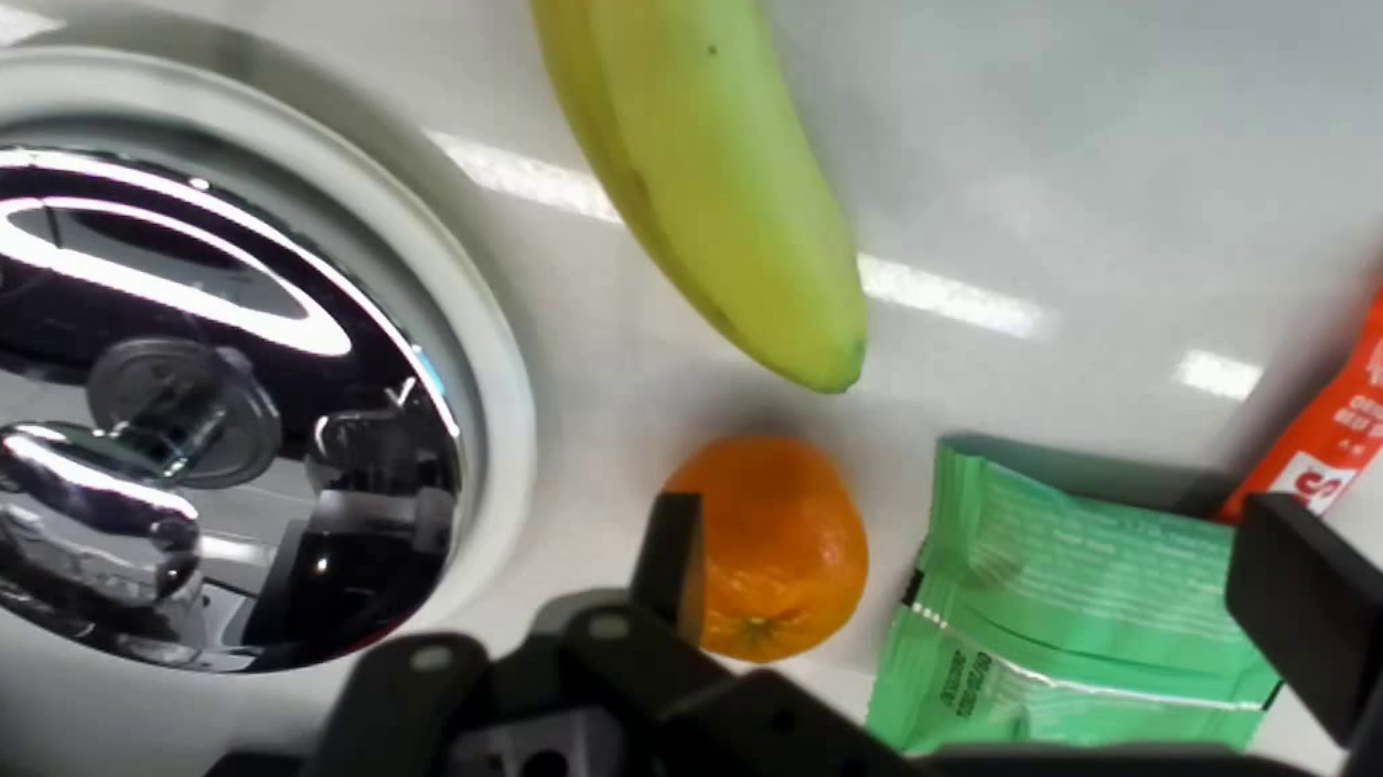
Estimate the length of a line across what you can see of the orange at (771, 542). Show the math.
Real size: about 4.9 cm
Edge pixels: (746, 435), (798, 654)
Size in the image = sqrt((798 - 746)^2 + (654 - 435)^2) = 225 px
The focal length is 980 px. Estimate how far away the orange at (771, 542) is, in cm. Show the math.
Depth = focal length * real size / size in the image = 980 * 4.9 / 225 = 21.3 cm
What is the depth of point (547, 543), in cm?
24.5
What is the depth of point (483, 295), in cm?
19.4
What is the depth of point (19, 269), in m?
0.179
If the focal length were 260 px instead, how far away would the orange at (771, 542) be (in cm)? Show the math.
Depth = focal length * real size / size in the image = 260 * 4.9 / 225 = 5.7 cm
